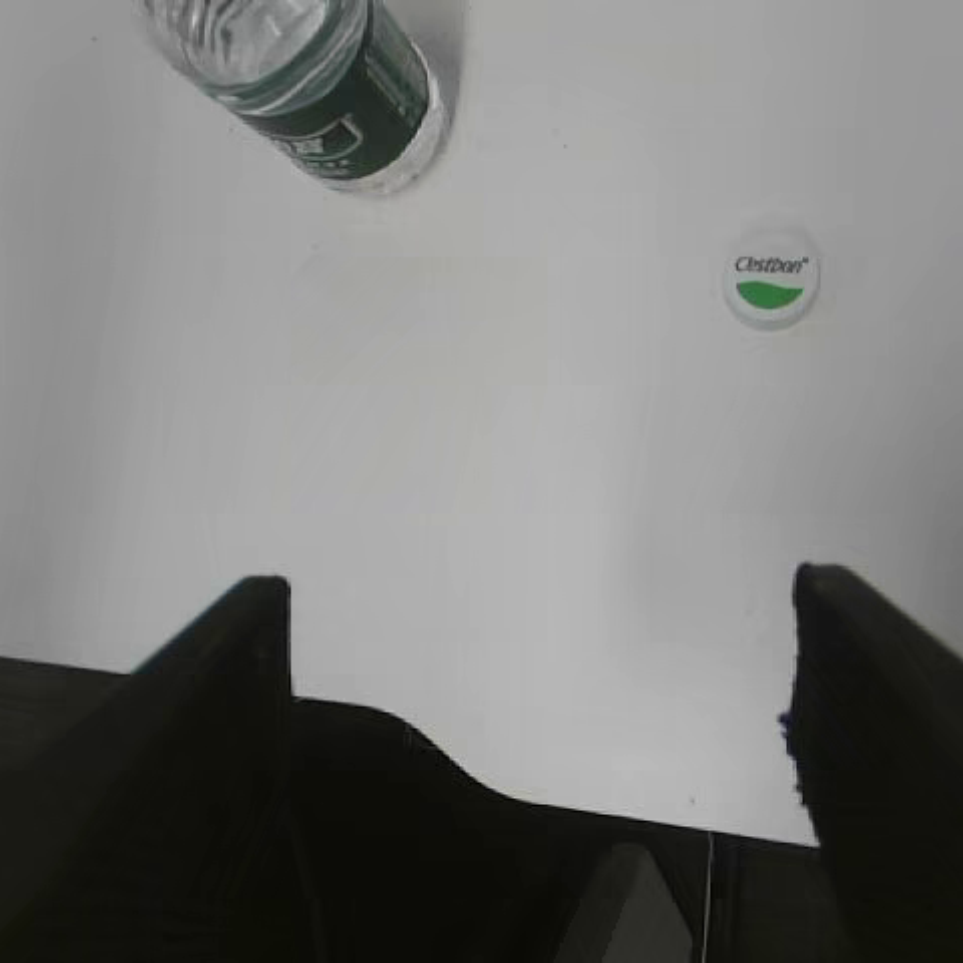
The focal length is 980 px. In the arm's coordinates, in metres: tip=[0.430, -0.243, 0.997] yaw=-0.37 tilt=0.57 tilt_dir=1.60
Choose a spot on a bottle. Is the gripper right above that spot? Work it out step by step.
Bottle: at (322, 75)
Where the gripper would land: (685, 576)
Error right in the image ≈ -0.096 m
Error up in the image ≈ 0.148 m
Image right, in the arm's axes = (cos(yaw), sin(yaw)) = (cos(-0.37), sin(-0.37)) = (0.932, -0.362)
Image up, in the arm's axes = (-sin(yaw), cos(yaw)) = (0.362, 0.932)
Move = error right × image right + error up × image up = -0.096 × (0.932, -0.362) + 0.148 × (0.362, 0.932) = (-0.036, 0.173) m
Target = tip + move = (0.430, -0.243) + (-0.036, 0.173) = (0.394, -0.070) m
Length of the move = √((-0.036)² + 0.173²) = 0.177 m
Lined up (within 0.02 m)? 0.177 ≥ 0.02, so no
